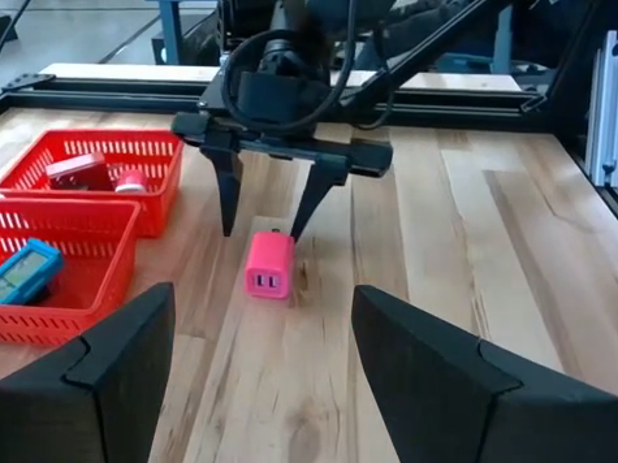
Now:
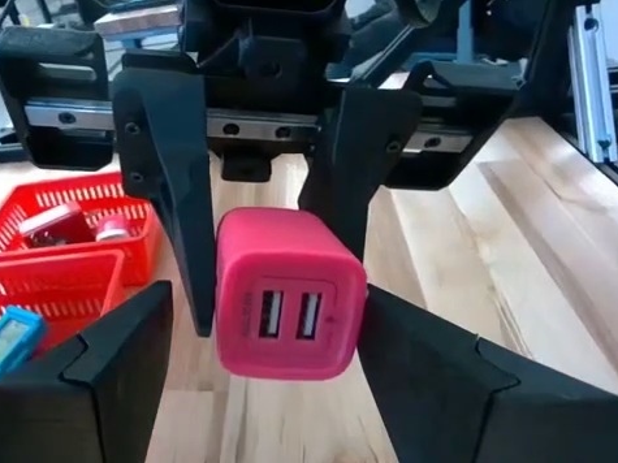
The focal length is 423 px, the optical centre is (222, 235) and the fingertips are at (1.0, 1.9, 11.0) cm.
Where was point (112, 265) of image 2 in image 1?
[128, 216]
